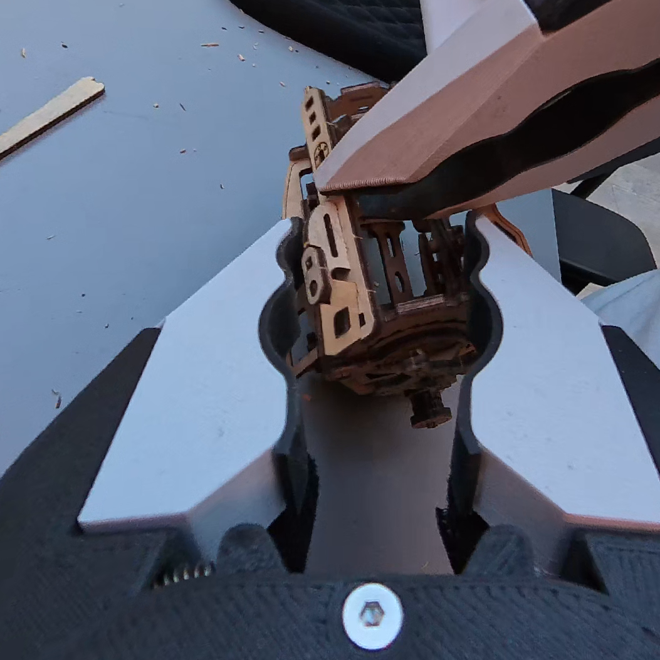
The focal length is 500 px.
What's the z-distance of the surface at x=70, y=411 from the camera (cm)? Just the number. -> 8.5
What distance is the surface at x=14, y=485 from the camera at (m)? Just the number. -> 0.076
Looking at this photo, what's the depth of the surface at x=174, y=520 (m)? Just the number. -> 0.069
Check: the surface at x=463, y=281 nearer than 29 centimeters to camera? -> yes
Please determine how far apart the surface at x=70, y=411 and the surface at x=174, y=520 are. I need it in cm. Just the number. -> 2.8
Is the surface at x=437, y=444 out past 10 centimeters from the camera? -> yes
